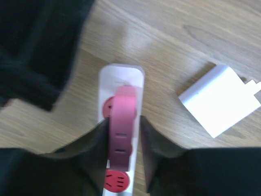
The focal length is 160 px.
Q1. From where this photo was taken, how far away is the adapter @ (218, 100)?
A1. 157 millimeters

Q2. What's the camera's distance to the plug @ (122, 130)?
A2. 111 millimeters

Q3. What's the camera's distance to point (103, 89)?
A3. 165 millimeters

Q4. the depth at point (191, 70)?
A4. 181 millimeters

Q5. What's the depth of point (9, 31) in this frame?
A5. 63 millimeters

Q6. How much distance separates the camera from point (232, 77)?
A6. 150 millimeters

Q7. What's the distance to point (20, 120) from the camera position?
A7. 219 millimeters

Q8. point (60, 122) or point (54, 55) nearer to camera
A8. Point (54, 55)

